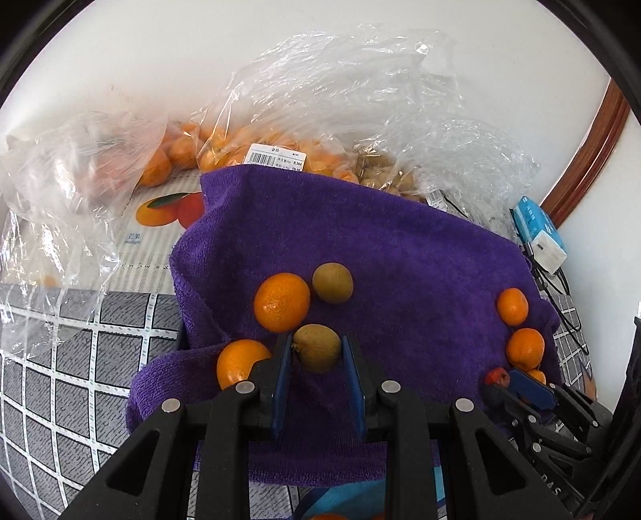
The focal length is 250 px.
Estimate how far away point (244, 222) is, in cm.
16.5
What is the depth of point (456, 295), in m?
0.200
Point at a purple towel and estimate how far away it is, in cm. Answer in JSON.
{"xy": [381, 260], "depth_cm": 19.9}
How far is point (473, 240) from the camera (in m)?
0.225
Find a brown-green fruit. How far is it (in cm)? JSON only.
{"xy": [317, 354], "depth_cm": 11.0}
